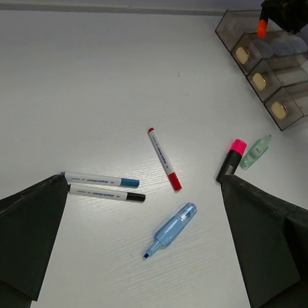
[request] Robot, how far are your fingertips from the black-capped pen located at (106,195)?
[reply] 26 cm in a straight line.
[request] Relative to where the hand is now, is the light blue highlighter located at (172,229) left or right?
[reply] I'd say right.
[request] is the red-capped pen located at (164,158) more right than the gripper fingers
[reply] Yes.
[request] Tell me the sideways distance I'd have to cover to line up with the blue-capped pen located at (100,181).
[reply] Roughly 8 cm to the left for the blue-capped pen located at (100,181).
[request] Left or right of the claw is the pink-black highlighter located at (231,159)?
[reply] Hmm, right.
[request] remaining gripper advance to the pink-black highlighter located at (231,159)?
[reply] The pink-black highlighter located at (231,159) is 21 cm ahead.
